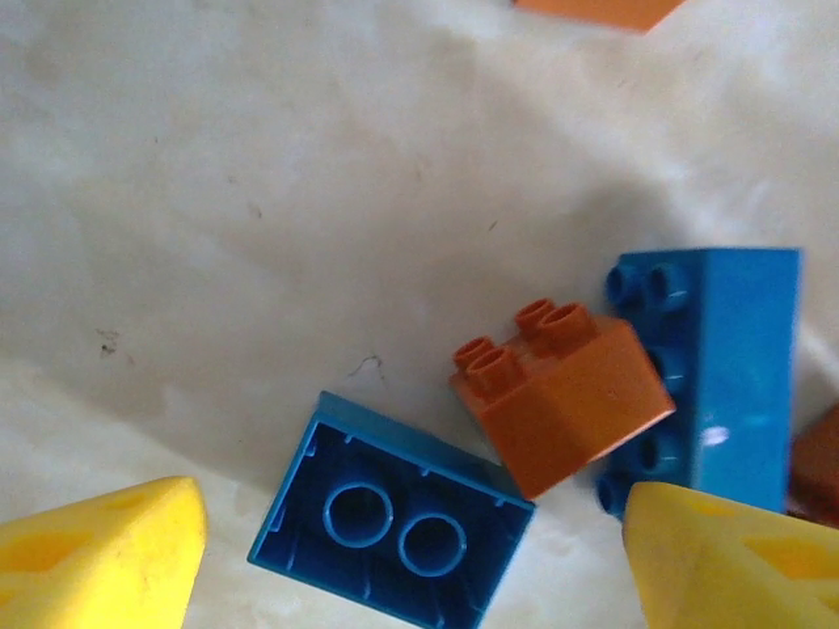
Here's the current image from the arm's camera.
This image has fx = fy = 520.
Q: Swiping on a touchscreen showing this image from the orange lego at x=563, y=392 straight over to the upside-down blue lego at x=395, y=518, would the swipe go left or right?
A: left
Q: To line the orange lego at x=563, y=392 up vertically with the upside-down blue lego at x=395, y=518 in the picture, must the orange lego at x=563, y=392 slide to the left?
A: yes
